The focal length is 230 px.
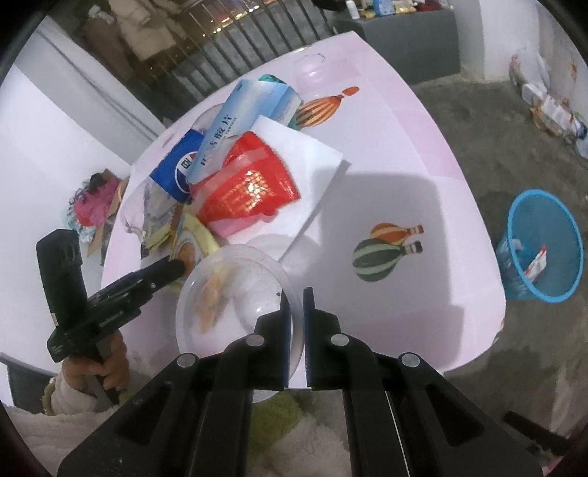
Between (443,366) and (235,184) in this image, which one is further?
(235,184)

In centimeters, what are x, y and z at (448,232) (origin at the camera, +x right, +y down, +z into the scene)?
(10.5, -0.8, 13.6)

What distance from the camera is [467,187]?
0.493ft

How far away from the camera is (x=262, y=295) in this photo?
14.2 cm

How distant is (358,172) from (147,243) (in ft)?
0.886

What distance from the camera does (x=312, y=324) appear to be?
8.8 cm

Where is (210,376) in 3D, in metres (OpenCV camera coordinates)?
(-0.031, 0.046, 0.065)

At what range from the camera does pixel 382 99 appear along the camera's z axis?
0.687ft

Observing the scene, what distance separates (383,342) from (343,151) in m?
0.166

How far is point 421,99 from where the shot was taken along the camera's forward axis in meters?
0.759

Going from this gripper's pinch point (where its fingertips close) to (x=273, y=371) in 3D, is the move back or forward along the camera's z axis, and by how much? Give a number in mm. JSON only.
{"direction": "back", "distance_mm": 64}

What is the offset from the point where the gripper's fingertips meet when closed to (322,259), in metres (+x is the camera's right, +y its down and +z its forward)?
(0.015, -0.025, 0.034)

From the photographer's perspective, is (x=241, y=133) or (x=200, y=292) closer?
(x=200, y=292)

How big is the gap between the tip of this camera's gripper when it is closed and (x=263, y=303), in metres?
0.029

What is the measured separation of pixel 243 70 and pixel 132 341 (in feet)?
8.247

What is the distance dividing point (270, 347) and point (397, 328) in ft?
0.288

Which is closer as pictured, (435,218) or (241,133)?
(435,218)

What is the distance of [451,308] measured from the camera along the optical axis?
11.8 centimetres

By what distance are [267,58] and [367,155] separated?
7.846 feet

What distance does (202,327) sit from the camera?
13.1 cm

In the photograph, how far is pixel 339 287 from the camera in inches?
5.91

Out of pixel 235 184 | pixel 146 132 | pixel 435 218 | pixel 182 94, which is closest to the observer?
pixel 435 218

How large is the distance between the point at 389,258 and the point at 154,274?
0.642 feet

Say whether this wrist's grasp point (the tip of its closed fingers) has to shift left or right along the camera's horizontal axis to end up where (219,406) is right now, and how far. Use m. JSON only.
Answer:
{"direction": "left", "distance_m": 0.023}

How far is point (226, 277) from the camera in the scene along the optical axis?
0.138 metres

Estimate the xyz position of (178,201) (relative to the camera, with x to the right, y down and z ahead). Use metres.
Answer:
(-0.141, -0.049, 0.232)

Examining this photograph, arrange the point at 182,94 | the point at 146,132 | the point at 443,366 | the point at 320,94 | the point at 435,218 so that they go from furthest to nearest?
the point at 182,94 → the point at 146,132 → the point at 320,94 → the point at 435,218 → the point at 443,366
